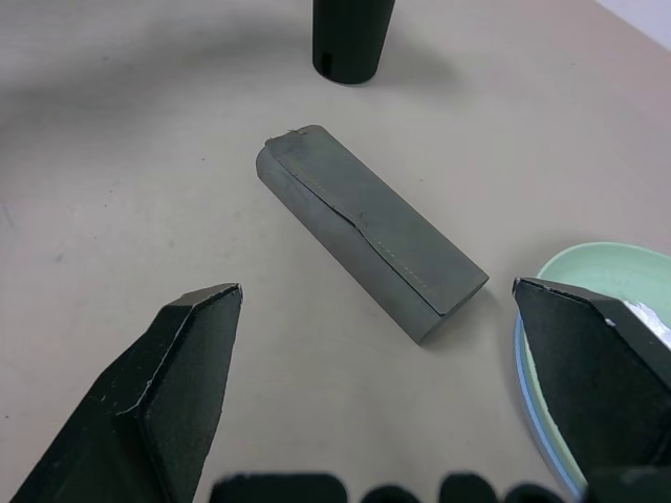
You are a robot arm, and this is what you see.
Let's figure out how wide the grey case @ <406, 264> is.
The grey case @ <406, 264> is approximately 5.2 cm in width.
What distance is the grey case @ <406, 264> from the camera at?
The distance from the camera to the grey case @ <406, 264> comes out to 21.7 cm.
